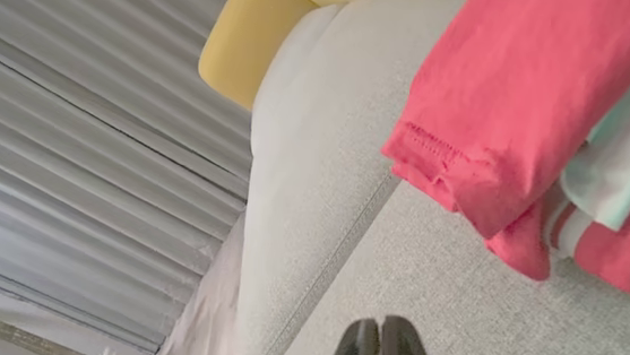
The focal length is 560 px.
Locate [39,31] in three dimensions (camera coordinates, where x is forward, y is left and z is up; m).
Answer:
(3.548, 1.562, 0.808)

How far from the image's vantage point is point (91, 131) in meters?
3.696

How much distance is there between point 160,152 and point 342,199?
329.3 cm

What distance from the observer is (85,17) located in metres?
3.548

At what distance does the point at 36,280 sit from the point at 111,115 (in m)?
1.252

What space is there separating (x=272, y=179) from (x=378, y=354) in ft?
2.946

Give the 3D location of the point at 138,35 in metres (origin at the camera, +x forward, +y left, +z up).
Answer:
(3.589, 1.017, 0.802)

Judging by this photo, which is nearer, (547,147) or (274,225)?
(547,147)

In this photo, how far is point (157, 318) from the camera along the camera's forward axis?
399.5 cm

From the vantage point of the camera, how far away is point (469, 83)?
0.710 ft

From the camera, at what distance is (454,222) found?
284mm

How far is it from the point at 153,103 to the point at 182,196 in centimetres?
59.6

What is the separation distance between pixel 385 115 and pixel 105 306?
379.8cm

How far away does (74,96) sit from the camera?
3638mm

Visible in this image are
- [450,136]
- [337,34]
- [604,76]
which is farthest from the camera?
[337,34]

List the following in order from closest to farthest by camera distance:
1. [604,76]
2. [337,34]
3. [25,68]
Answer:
1. [604,76]
2. [337,34]
3. [25,68]

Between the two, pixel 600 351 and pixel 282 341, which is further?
pixel 282 341

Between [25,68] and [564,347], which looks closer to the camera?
[564,347]

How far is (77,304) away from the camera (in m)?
3.934

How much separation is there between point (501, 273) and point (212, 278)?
3.445 meters

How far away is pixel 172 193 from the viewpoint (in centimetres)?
381.6

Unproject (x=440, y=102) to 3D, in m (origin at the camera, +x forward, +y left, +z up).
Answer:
(0.227, -0.050, 0.029)

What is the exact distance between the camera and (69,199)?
3.774 meters
